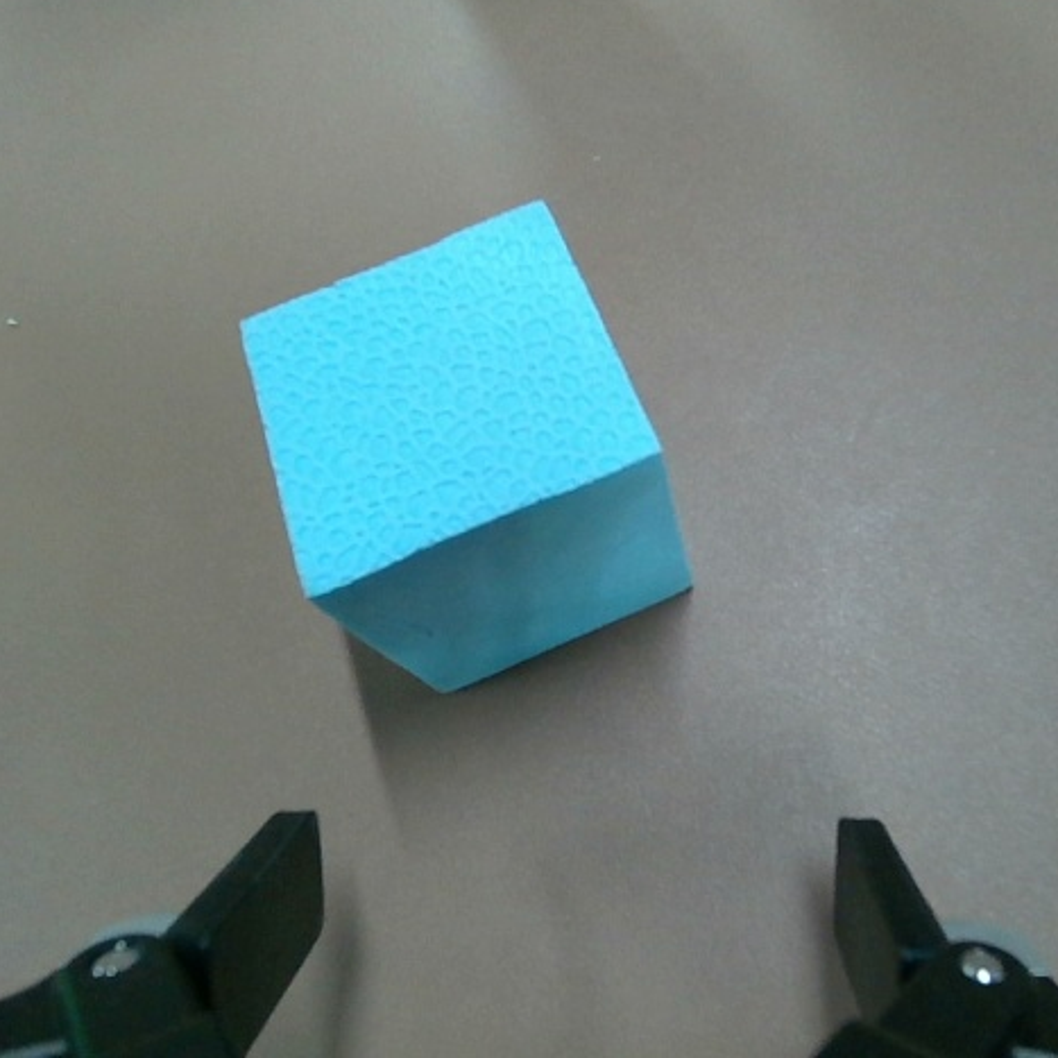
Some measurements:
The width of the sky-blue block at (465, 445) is 6.0 cm.
